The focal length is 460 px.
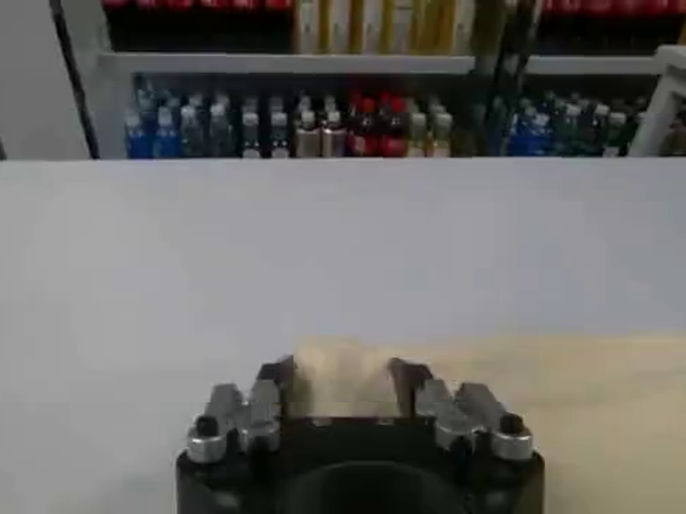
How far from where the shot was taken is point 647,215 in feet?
1.27

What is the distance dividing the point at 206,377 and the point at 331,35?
1.04 metres

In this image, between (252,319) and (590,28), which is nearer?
(252,319)

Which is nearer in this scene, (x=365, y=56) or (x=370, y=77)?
(x=365, y=56)

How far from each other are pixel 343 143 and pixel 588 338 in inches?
40.40

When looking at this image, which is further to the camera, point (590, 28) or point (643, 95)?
point (643, 95)

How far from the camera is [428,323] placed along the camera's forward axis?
0.874 feet

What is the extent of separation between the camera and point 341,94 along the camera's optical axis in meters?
1.29

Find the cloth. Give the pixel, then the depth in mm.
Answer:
(651,404), 231 mm

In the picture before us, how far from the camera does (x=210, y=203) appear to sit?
363 millimetres

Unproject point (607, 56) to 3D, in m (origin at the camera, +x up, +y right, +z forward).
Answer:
(0.483, 0.634, 1.149)

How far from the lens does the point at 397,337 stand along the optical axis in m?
0.26

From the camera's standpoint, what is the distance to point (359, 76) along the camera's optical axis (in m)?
1.29

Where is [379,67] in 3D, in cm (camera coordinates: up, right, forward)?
(45.6, 8.5, 112.1)

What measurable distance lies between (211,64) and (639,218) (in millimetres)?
958

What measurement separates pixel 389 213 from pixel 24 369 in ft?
0.86

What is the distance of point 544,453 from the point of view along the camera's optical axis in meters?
0.20

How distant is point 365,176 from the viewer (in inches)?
16.37
